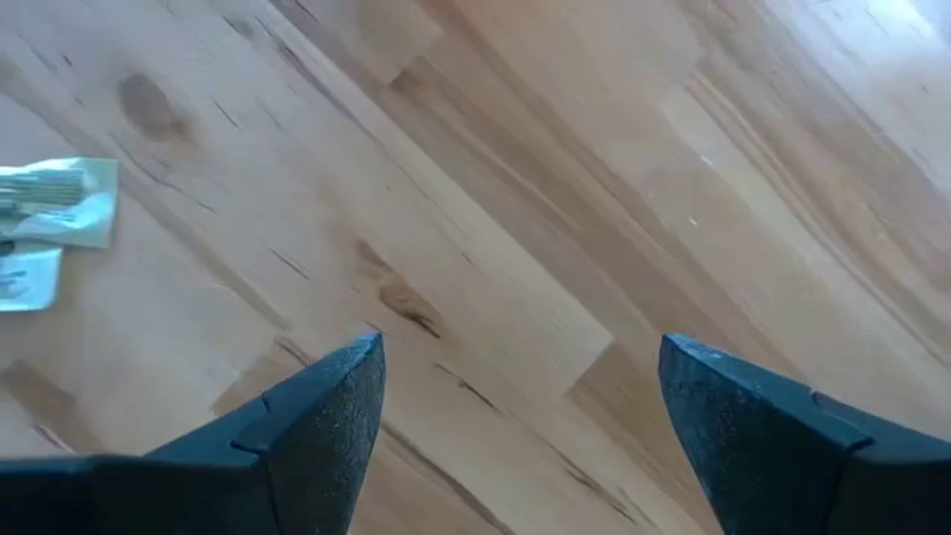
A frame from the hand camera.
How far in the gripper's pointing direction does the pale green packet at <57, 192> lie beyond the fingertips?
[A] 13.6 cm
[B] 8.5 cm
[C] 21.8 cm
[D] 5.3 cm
B
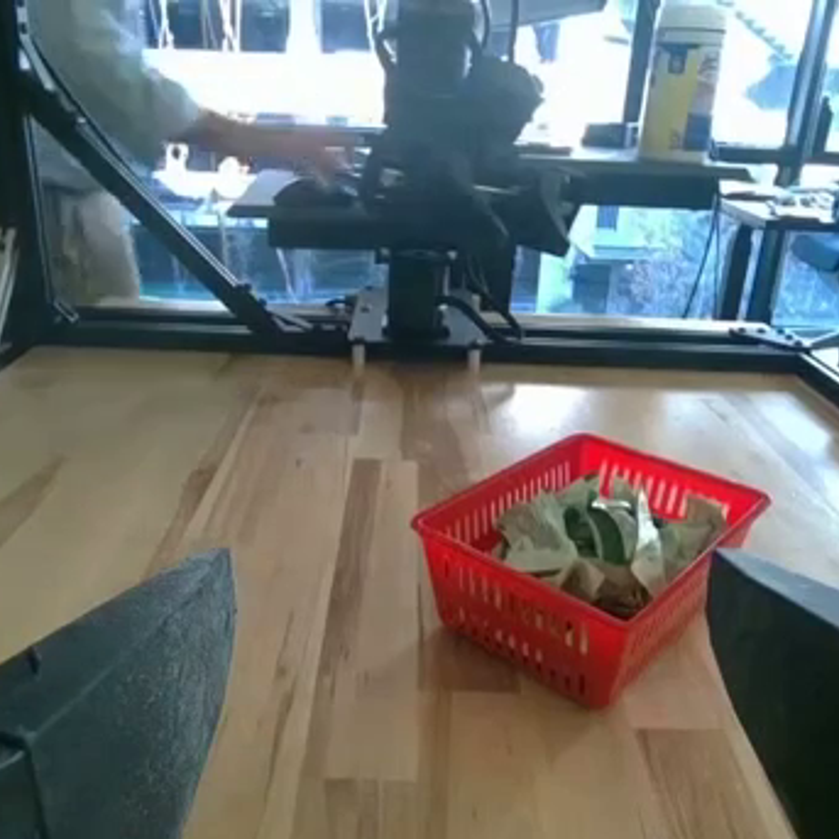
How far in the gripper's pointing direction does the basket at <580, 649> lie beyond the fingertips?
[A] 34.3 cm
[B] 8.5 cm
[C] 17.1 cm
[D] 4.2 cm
C
